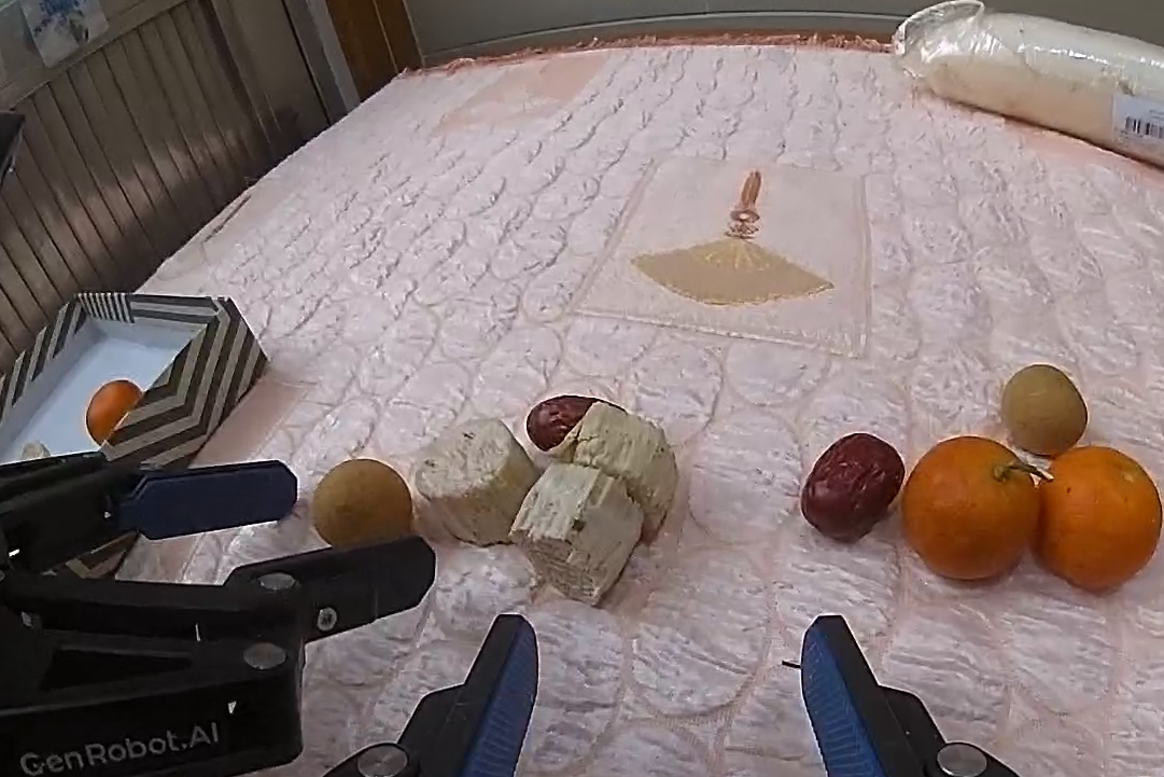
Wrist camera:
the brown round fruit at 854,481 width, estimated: 21 millimeters
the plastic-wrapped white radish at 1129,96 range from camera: 239 millimeters
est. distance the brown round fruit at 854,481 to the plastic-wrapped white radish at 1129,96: 291 millimeters
